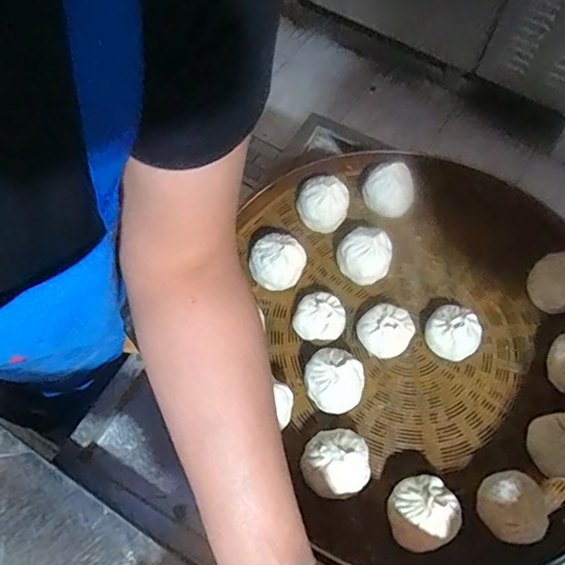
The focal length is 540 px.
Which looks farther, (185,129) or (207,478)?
(207,478)

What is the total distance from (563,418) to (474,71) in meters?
1.373

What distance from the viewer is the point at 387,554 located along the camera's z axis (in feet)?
1.684

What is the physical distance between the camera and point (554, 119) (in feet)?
5.138

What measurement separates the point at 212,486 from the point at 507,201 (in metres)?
0.553

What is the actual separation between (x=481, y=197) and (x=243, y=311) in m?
0.484

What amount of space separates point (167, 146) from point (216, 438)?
0.573 ft

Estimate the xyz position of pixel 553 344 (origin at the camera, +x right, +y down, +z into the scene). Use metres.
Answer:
(0.296, 0.068, 0.586)

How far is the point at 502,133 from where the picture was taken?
1.693 meters

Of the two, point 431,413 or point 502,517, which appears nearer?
point 502,517

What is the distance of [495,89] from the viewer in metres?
1.628

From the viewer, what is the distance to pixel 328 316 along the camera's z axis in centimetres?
59.1

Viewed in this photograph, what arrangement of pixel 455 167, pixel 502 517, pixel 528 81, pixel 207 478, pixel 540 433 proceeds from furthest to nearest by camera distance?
pixel 528 81
pixel 455 167
pixel 540 433
pixel 502 517
pixel 207 478

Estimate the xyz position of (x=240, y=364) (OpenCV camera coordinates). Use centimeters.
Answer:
(-2.7, 5.2, 34.1)

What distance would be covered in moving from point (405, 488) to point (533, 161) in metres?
1.443

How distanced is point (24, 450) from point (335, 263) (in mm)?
393

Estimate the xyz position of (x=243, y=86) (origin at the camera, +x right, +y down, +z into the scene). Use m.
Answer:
(-0.019, -0.097, 0.266)

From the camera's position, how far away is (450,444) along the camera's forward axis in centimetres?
56.6

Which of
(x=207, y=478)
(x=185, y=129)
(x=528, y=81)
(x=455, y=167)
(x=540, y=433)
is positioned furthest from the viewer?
(x=528, y=81)

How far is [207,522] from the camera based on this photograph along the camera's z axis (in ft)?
1.075

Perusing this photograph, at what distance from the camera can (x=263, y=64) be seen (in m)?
0.259

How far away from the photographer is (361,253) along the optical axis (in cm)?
60.9

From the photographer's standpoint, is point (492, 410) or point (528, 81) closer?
point (492, 410)
